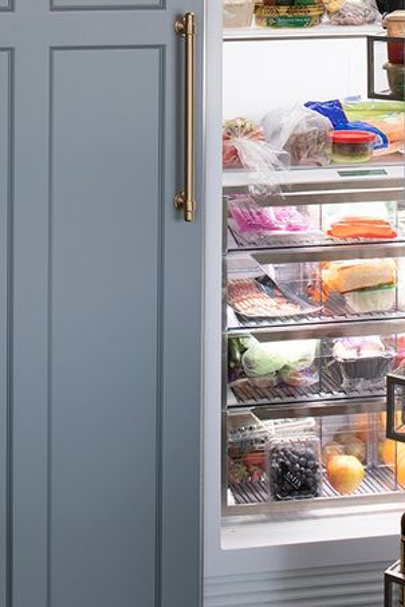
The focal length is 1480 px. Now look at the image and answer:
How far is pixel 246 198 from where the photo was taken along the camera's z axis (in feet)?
9.82

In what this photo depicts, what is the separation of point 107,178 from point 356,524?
89cm

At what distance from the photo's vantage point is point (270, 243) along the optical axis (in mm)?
2996

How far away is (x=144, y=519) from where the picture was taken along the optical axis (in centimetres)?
284

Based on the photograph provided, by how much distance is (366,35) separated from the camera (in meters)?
2.92

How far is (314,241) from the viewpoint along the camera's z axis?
9.91ft

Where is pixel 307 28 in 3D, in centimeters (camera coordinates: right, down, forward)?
(21, -54, 288)

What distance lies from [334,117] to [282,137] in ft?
0.39

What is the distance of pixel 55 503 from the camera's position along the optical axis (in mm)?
2796

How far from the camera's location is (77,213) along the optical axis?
2.71m

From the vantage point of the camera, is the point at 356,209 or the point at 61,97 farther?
the point at 356,209

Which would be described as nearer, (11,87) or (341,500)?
(11,87)

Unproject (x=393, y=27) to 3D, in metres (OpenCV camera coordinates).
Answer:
(0.38, -0.55, 2.89)

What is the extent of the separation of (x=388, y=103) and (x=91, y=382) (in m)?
0.86

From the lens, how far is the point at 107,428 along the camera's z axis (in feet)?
9.16

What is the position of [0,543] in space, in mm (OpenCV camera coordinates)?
(-372, 439, 2787)

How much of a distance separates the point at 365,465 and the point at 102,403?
681 mm

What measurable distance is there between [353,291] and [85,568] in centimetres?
79

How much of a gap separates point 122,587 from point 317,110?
1.01 m

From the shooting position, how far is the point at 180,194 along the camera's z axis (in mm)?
2728
